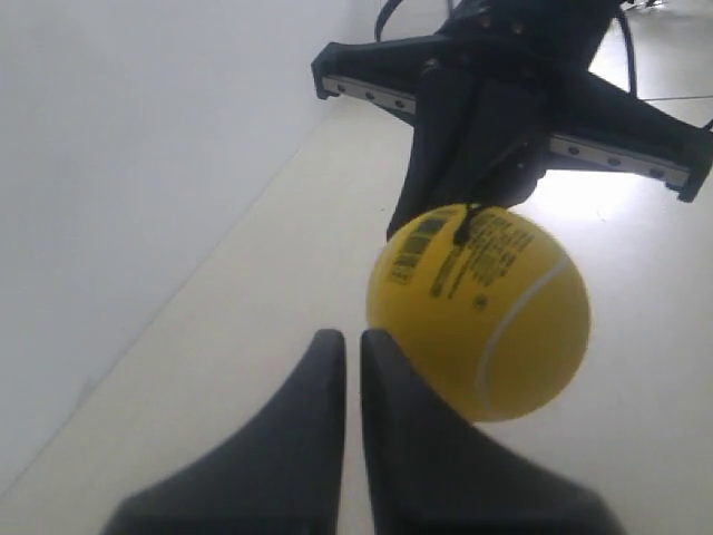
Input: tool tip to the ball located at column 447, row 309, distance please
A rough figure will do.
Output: approximately 1 inch
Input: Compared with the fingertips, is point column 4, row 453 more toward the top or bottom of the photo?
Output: bottom
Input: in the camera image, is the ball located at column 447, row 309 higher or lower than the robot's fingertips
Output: higher
